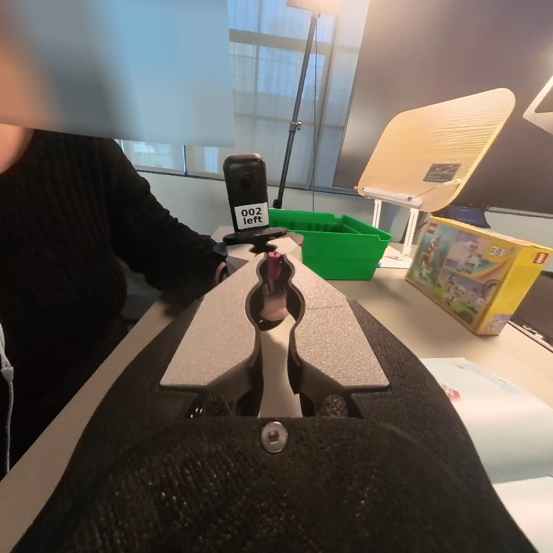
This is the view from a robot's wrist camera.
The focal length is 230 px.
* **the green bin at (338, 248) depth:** 0.44 m
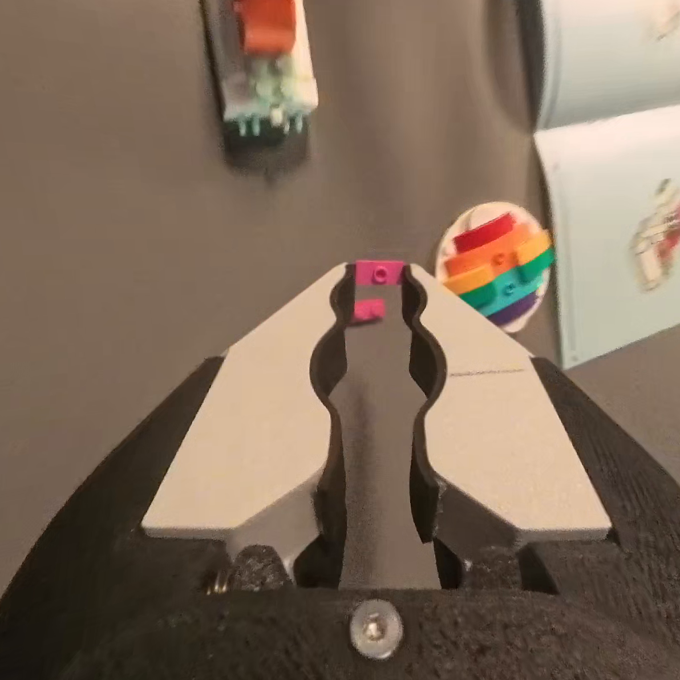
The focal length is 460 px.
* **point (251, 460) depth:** 0.08 m
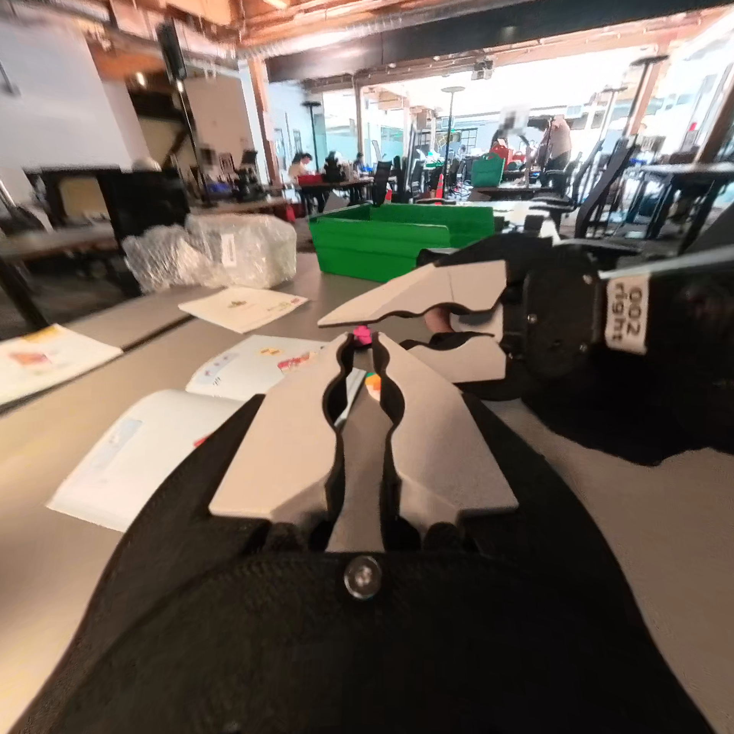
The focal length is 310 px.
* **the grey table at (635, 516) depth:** 0.18 m
